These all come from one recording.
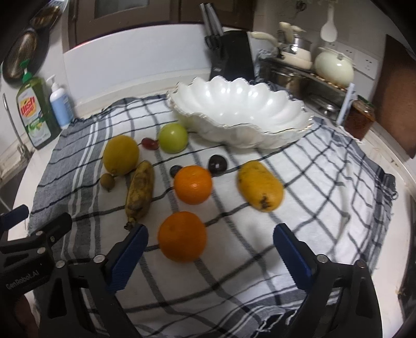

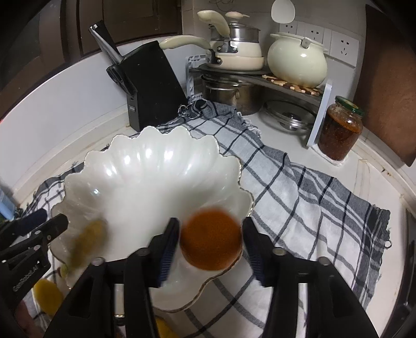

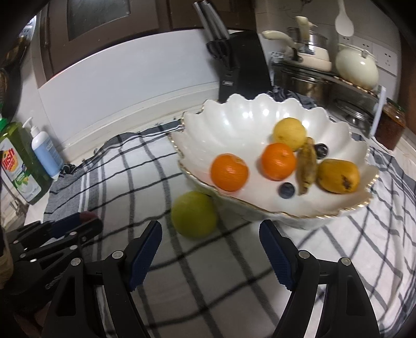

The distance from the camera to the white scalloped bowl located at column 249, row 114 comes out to 29 cm.
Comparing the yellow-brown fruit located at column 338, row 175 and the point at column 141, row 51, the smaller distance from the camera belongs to the yellow-brown fruit located at column 338, row 175.
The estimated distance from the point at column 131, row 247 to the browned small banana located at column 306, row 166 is 20 cm.
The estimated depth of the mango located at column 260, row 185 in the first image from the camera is 17 cm.
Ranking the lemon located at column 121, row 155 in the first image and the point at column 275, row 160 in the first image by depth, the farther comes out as the point at column 275, row 160 in the first image.
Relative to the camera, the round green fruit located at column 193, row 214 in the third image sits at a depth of 14 cm.
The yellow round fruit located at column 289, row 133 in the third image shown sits 21 cm from the camera.
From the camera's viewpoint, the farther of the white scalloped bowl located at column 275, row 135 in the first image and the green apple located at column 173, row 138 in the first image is the green apple.
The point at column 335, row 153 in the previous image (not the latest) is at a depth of 30 cm.
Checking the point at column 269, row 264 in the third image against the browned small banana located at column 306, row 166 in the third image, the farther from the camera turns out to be the browned small banana located at column 306, row 166 in the third image.
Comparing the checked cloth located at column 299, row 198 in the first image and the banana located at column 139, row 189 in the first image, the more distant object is the checked cloth.
